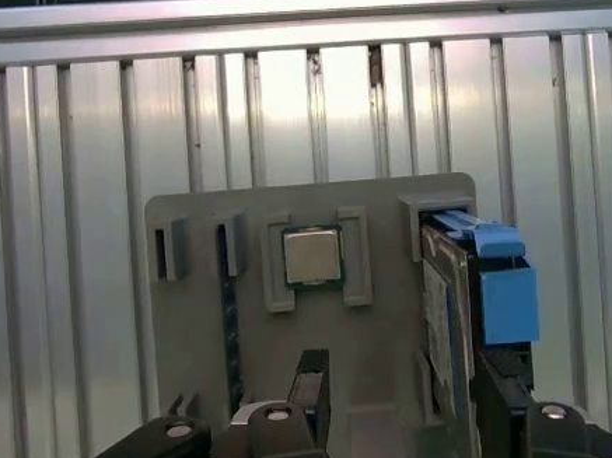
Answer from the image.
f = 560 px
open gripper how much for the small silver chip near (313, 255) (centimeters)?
Maybe 3.4cm.
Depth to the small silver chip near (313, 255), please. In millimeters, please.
Approximately 336mm.
